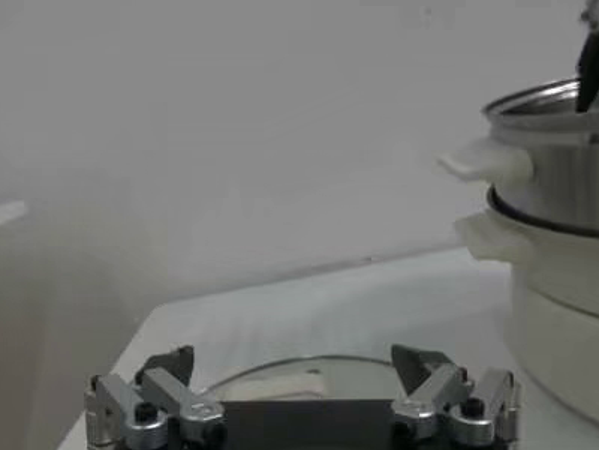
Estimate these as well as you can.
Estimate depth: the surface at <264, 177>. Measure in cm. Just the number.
73.7
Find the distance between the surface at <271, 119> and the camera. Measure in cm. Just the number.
71.5
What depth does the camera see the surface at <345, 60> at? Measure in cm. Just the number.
69.1
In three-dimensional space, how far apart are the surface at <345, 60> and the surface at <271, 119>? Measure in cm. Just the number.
12.8
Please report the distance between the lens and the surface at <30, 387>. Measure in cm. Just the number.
84.7
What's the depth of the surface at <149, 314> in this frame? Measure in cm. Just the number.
80.0
